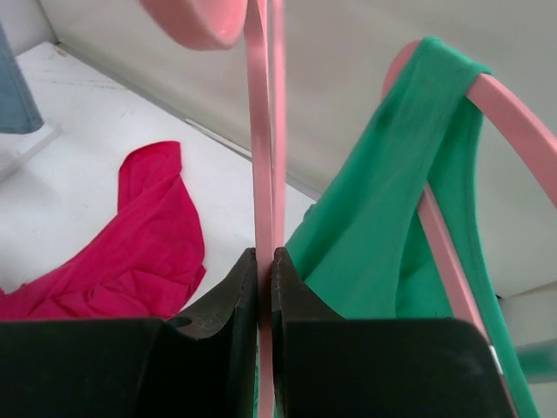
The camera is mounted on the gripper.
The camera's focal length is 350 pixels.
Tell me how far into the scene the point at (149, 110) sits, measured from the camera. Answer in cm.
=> The point at (149, 110) sits about 76.2 centimeters away.
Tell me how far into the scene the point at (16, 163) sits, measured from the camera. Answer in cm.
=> The point at (16, 163) sits about 63.0 centimeters away.
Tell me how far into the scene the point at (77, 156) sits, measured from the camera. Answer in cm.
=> The point at (77, 156) sits about 67.3 centimeters away.
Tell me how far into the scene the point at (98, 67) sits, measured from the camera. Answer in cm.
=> The point at (98, 67) sits about 79.5 centimeters away.
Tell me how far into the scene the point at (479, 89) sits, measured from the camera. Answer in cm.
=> The point at (479, 89) sits about 19.4 centimeters away.
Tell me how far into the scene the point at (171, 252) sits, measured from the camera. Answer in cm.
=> The point at (171, 252) sits about 57.8 centimeters away.
